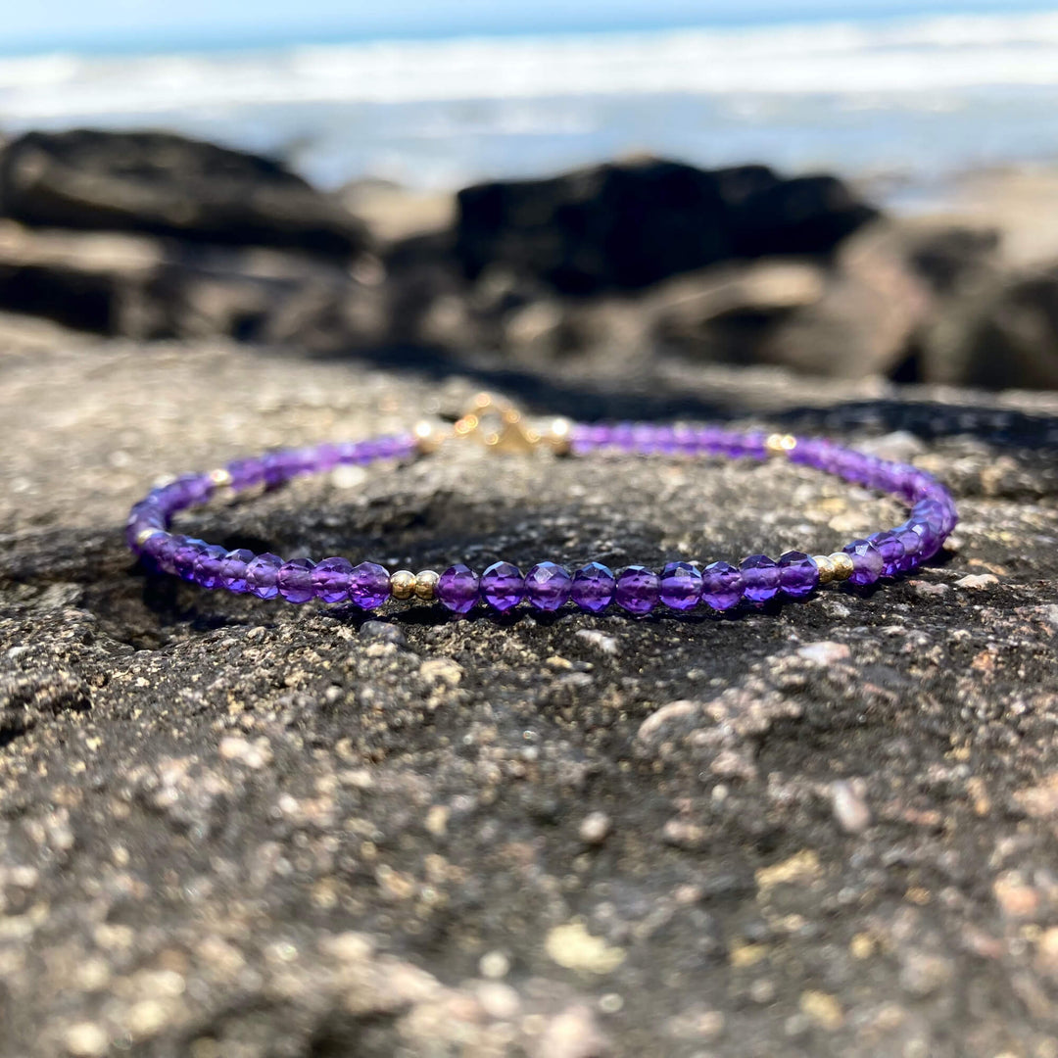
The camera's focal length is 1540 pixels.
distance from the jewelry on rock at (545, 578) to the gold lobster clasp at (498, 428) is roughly 4 cm
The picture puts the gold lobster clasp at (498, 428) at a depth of 14 cm.
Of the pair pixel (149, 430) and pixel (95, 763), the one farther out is pixel (149, 430).
